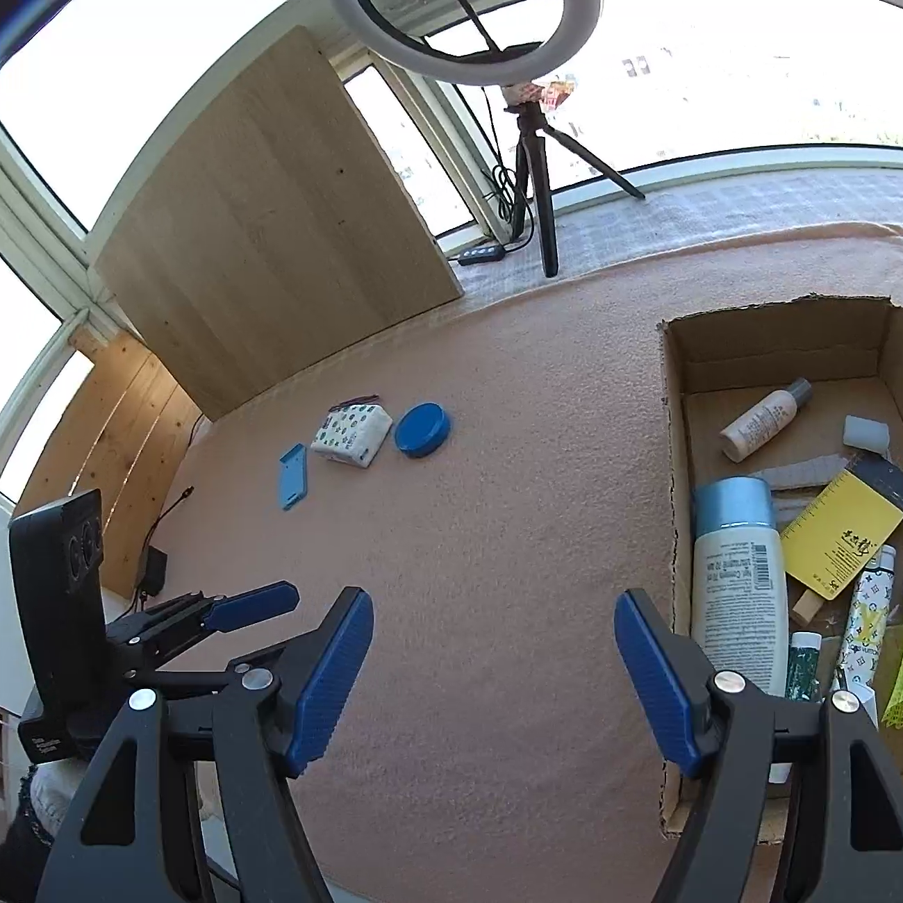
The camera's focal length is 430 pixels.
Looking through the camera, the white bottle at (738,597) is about 162 mm away.
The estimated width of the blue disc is 49 mm.
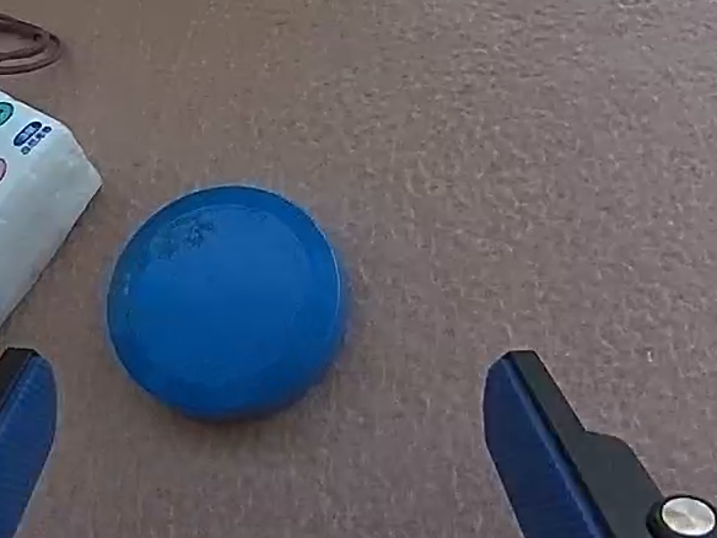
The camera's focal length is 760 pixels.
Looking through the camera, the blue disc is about 151 mm away.
